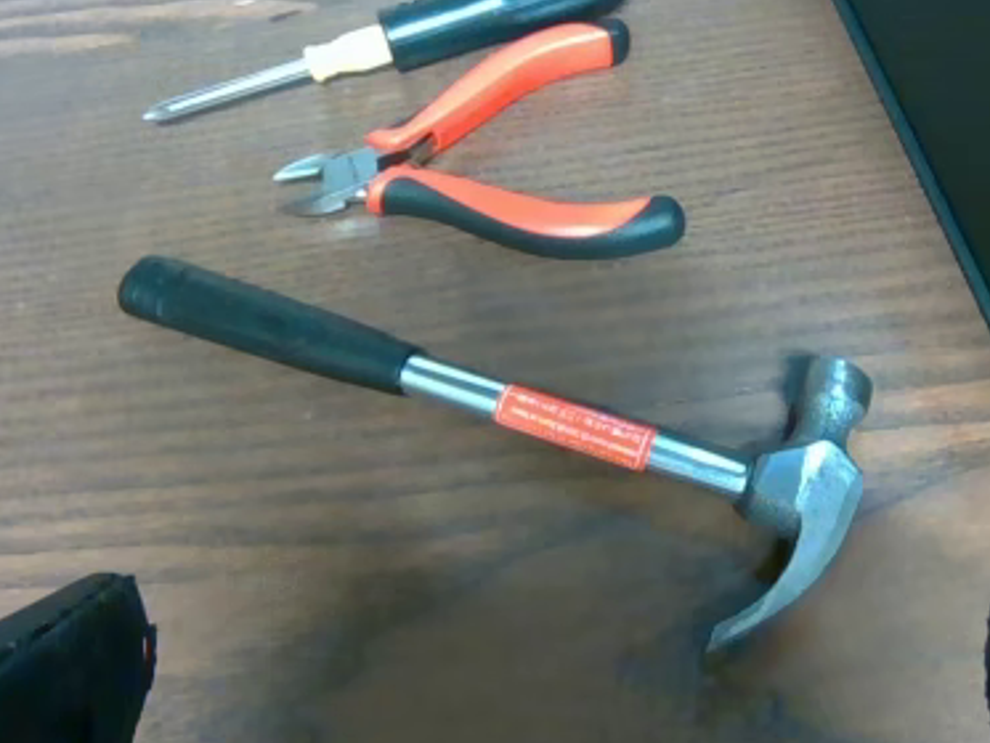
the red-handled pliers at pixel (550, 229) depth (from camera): 8.4 in
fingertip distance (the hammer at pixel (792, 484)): 3.5 in
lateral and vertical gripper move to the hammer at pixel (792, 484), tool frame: 1.8 in right; 1.3 in down
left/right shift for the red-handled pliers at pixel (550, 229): 0.2 in left
